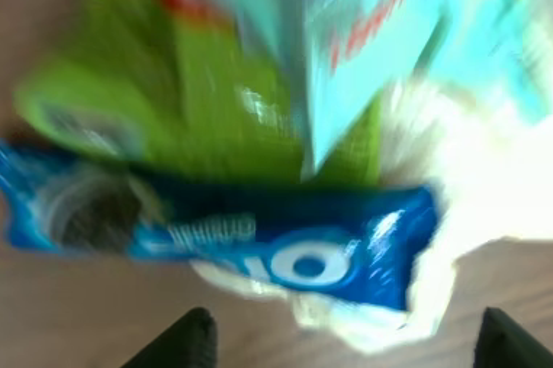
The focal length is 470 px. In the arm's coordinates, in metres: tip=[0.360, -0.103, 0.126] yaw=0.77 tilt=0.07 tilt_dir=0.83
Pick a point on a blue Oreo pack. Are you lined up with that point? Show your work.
Blue Oreo pack: at (331, 244)
Going straight down, the gripper lands at: (320, 153)
Offset right in the picture ≈ 0.003 m
Offset up in the picture ≈ -0.027 m
Picture right, in the arm's axes = (cos(yaw), sin(yaw)) = (cos(0.77), sin(0.77)) = (0.718, 0.696)
Picture up, in the arm's axes = (-sin(yaw), cos(yaw)) = (-0.696, 0.718)
Move = offset right · picture right + offset up · picture up = 0.003 · (0.718, 0.696) + (-0.027) · (-0.696, 0.718) = (0.021, -0.017) m
New position = tip + move = (0.360, -0.103) + (0.021, -0.017) = (0.381, -0.120) m
Distance to move = √(0.021² + (-0.017)²) = 0.027 m
Lined up (within 0.02 m)? 0.027 ≥ 0.02, so no
